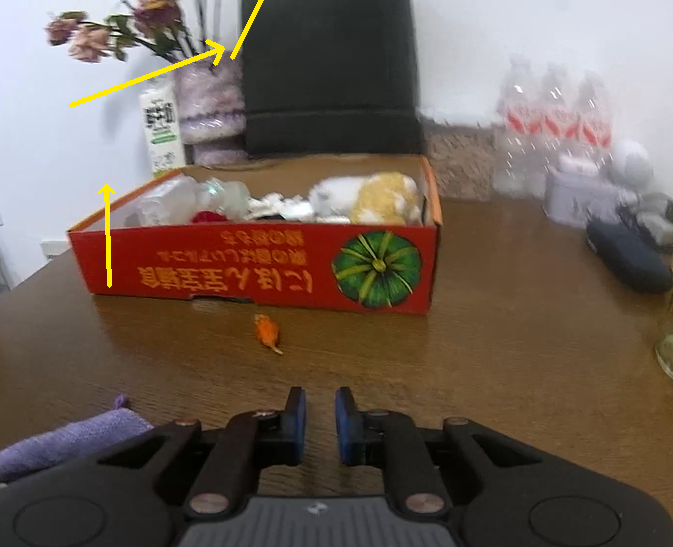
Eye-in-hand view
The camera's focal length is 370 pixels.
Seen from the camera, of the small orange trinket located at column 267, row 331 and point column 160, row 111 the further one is point column 160, row 111.
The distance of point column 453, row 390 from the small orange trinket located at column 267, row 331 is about 5 inches.
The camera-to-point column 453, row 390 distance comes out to 8 inches.
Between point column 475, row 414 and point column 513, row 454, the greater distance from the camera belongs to point column 475, row 414.
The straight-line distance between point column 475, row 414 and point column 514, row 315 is 4 inches.
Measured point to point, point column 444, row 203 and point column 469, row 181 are 2 inches apart.
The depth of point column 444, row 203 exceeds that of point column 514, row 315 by 9 inches.
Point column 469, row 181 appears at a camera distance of 19 inches.
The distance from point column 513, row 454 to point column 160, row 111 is 27 inches.
